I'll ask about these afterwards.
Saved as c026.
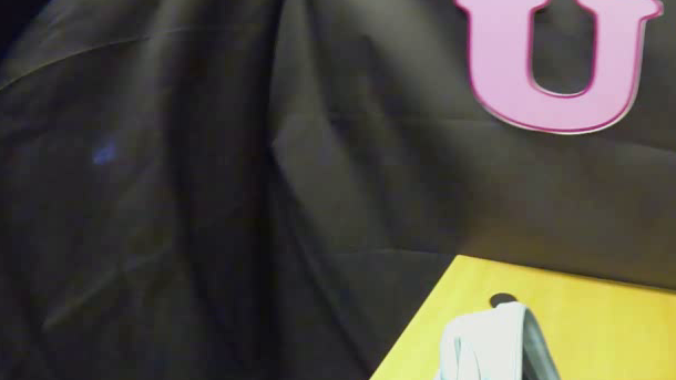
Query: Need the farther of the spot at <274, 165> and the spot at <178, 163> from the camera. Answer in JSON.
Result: {"estimate": "spot at <274, 165>"}
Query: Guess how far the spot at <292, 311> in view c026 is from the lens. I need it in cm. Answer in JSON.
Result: {"estimate_cm": 84.8}
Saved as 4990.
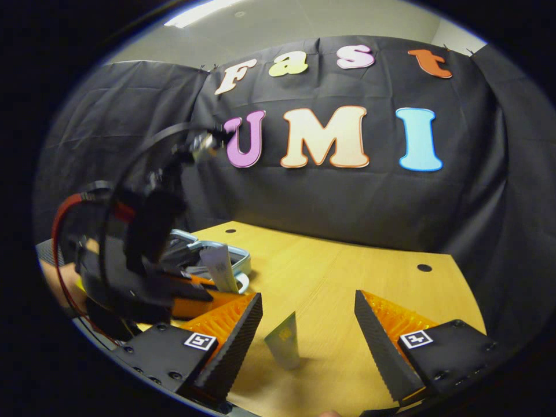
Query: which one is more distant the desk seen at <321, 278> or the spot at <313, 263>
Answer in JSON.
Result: {"estimate": "spot at <313, 263>"}
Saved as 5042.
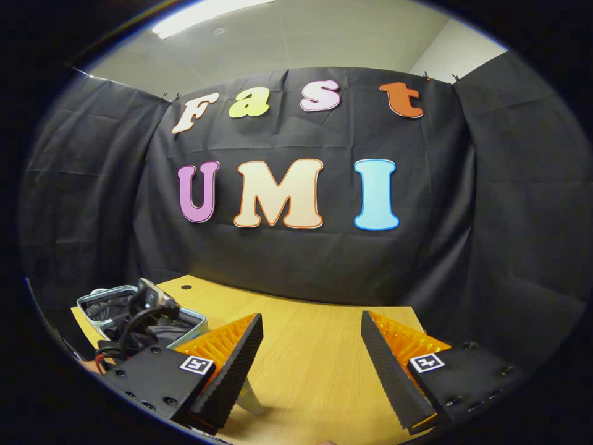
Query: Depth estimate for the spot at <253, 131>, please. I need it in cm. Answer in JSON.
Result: {"estimate_cm": 81.9}
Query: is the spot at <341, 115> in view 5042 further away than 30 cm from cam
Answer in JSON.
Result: {"estimate": true}
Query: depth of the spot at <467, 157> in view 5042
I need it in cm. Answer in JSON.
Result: {"estimate_cm": 58.5}
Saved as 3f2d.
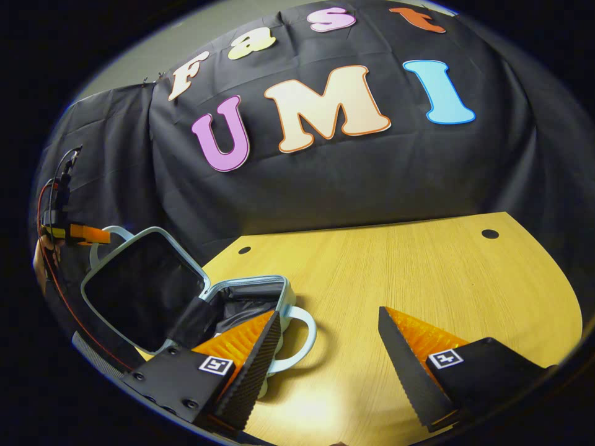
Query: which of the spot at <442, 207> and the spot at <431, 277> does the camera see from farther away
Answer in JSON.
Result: {"estimate": "spot at <442, 207>"}
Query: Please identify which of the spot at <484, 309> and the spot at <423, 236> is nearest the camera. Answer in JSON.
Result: {"estimate": "spot at <484, 309>"}
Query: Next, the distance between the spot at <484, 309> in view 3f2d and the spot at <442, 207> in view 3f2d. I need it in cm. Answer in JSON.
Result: {"estimate_cm": 44.4}
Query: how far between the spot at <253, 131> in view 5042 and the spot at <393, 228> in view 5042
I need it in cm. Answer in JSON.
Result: {"estimate_cm": 77.6}
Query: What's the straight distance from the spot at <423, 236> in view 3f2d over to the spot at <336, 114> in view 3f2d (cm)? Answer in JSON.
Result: {"estimate_cm": 51.0}
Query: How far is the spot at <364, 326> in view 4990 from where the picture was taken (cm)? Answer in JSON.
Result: {"estimate_cm": 10.6}
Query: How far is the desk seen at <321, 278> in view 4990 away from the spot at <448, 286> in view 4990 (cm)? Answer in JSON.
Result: {"estimate_cm": 39.9}
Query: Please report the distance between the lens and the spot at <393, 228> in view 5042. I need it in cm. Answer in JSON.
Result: {"estimate_cm": 68.1}
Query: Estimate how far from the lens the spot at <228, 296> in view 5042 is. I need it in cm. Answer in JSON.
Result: {"estimate_cm": 77.8}
